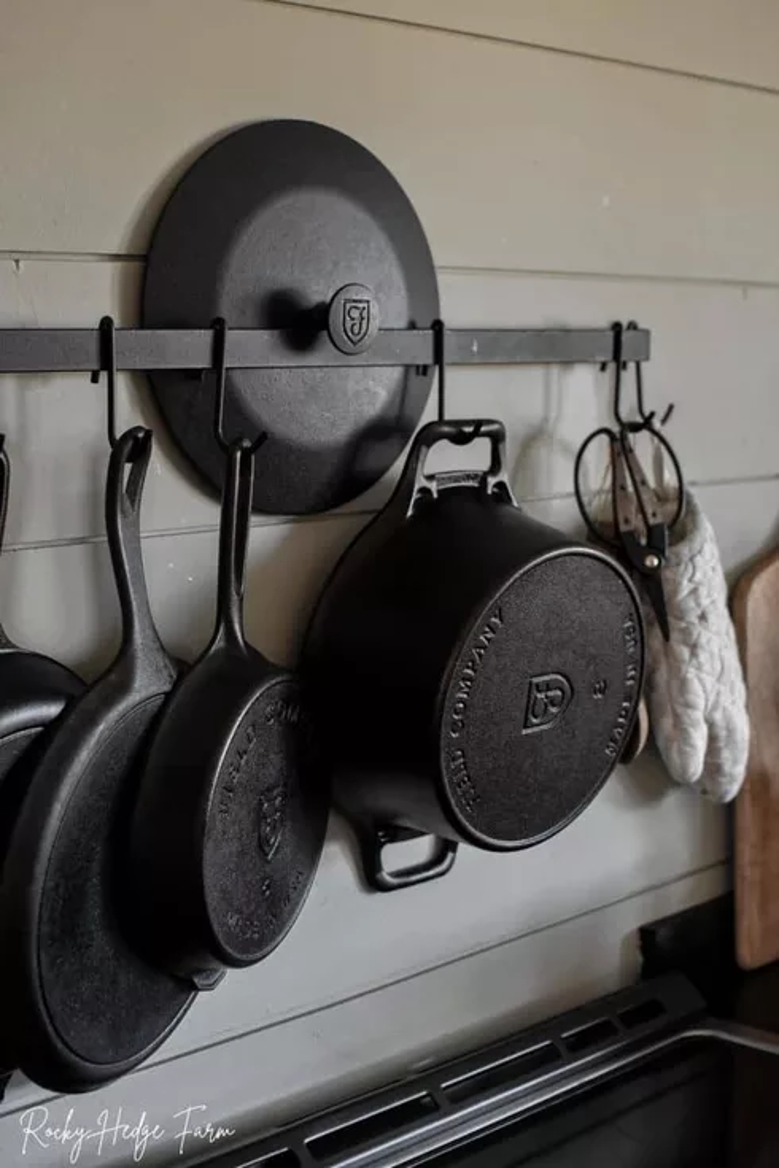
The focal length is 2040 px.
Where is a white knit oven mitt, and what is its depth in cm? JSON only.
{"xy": [697, 668], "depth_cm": 159.8}
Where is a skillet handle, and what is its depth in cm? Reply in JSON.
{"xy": [131, 541], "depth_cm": 131.1}
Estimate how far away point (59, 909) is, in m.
1.269
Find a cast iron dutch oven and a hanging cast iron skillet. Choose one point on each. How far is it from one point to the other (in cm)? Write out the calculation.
Cast iron dutch oven: pixel (469, 665), depth: about 136.8 cm
Hanging cast iron skillet: pixel (226, 788), depth: about 130.0 cm
Gap in the image plane: about 17.5 cm
Depth gap = 136.8 - 130.0 = 6.8 cm
Distance = sqrt(gap in the image plane^2 + depth gap^2) = sqrt(17.5^2 + 6.8^2) = 18.8 cm
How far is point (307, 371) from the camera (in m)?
1.413
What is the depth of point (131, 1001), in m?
1.318
